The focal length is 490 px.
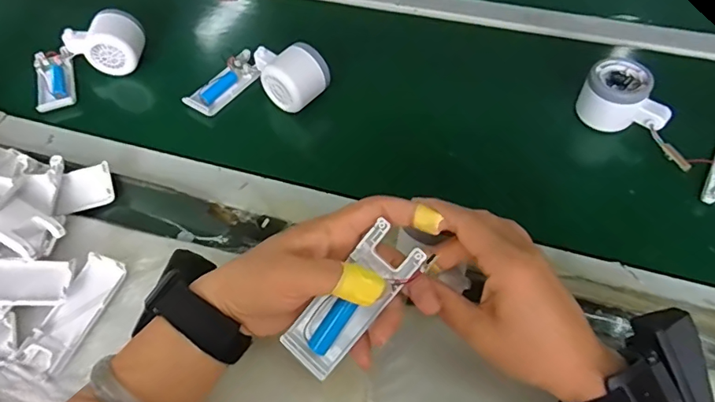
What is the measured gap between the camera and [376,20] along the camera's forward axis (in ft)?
2.146

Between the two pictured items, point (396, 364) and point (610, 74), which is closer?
point (396, 364)

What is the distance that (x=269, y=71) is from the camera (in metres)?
0.515

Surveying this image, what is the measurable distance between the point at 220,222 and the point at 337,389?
19.2 centimetres

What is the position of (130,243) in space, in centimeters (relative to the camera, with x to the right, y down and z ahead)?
(-20.3, 3.8, 44.2)

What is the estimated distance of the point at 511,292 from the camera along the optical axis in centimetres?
28.5

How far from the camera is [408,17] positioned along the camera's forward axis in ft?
2.121

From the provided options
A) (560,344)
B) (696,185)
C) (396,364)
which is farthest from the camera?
(696,185)

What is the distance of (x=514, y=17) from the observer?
24.38 inches

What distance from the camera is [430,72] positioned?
0.645 meters

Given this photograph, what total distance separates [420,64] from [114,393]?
1.672 feet

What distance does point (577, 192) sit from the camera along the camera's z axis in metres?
0.547

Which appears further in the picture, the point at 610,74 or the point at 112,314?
the point at 610,74

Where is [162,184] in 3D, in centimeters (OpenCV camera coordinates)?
(-19.1, -1.7, 48.5)

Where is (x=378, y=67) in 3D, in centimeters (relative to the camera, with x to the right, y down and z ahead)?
(2.8, -17.6, 65.2)

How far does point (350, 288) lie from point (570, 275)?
8.76 inches

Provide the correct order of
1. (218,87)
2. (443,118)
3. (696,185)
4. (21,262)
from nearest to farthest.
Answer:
(21,262)
(696,185)
(218,87)
(443,118)

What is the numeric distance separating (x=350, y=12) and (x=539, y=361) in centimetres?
52.5

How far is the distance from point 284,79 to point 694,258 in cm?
42.5

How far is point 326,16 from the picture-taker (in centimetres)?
66.0

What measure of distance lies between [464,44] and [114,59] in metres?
0.425

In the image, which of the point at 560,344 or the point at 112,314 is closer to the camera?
the point at 560,344

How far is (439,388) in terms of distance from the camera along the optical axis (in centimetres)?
36.2
